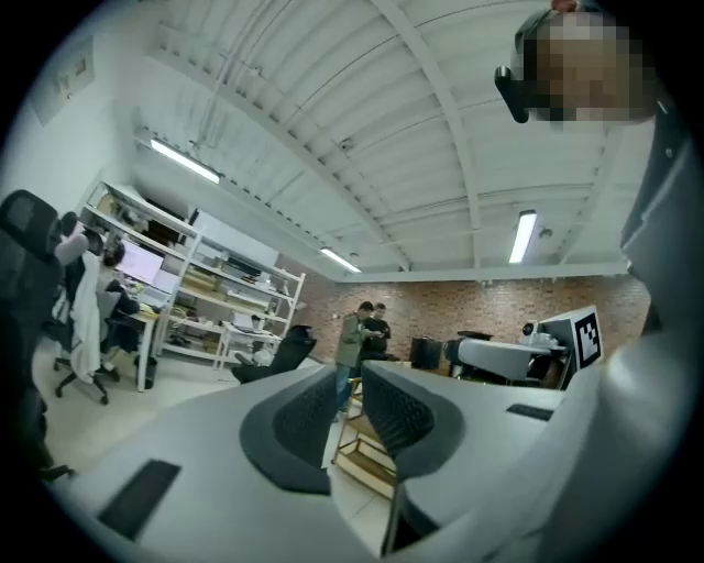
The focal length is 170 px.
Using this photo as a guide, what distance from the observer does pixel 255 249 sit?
17.746 ft

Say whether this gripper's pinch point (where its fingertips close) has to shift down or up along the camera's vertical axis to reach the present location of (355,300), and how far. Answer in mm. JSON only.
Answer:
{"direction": "down", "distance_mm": 652}

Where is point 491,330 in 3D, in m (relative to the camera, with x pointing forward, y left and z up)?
(2.972, -3.020, -1.113)

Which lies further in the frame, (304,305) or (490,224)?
(304,305)

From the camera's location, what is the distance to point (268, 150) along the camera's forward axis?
2.078 meters

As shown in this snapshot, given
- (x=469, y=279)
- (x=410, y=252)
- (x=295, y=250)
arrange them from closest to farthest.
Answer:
(x=469, y=279), (x=410, y=252), (x=295, y=250)

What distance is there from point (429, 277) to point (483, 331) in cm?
189.1

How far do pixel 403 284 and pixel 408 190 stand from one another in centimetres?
287.3

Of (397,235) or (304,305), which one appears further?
(304,305)

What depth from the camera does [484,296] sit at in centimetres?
329.1

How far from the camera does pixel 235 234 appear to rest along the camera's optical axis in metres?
4.838

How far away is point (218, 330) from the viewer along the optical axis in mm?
2579

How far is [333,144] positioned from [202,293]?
11.147 feet

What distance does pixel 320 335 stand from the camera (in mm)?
6036

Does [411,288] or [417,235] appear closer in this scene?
[417,235]

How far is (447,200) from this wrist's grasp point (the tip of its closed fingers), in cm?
305.9

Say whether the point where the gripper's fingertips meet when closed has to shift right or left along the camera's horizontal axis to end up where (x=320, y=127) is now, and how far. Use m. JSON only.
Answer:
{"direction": "left", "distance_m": 0.443}

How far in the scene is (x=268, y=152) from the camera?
2.123m

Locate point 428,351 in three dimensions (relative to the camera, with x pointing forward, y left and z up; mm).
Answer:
(3271, -1612, -1550)

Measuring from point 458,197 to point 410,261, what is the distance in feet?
8.513

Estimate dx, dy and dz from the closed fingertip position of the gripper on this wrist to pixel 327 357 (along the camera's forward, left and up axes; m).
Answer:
(5.330, 0.945, -2.667)

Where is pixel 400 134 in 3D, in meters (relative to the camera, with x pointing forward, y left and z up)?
(1.604, -0.571, 1.781)

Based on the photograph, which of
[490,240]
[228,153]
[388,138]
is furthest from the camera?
[490,240]

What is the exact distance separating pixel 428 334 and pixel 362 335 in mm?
2108

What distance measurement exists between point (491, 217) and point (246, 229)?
5667 mm

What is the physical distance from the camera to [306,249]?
5241 mm

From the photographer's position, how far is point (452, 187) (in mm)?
2109
